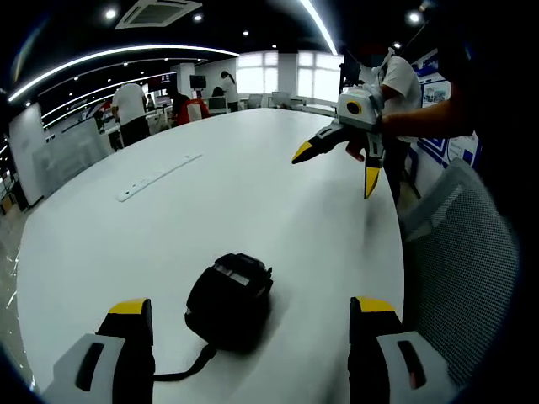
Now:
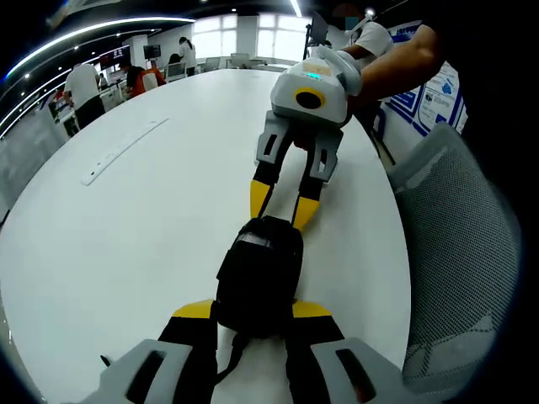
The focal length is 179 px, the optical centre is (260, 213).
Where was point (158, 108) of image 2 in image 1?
[196, 141]
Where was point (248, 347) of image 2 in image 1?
[215, 356]
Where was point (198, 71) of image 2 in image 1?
[241, 106]
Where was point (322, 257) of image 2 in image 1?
[306, 297]
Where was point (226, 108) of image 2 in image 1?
[256, 150]
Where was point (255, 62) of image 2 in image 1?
[295, 102]
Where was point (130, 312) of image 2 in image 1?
hidden
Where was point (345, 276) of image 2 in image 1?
[326, 318]
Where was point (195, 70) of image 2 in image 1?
[238, 105]
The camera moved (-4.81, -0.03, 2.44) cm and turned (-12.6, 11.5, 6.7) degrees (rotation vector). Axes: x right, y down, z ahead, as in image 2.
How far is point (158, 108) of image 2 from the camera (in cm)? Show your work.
Same point in image 1: (196, 141)
Lens distortion: too large to triangulate
Depth by eye: about 48.4 cm
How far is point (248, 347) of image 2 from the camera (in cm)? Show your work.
Same point in image 1: (215, 356)
Lens distortion: too large to triangulate
Depth by eye: about 12.8 cm
